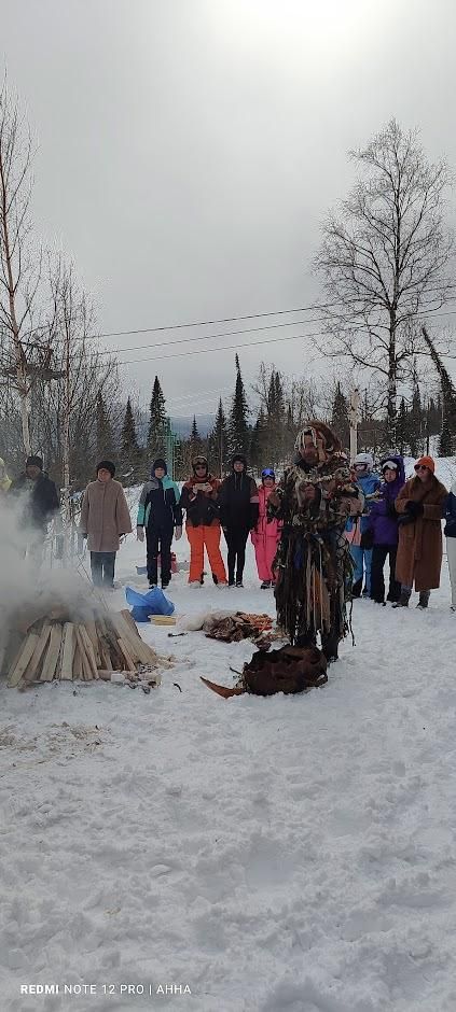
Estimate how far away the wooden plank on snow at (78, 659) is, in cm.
439.1
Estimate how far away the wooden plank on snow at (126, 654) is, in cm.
464.1
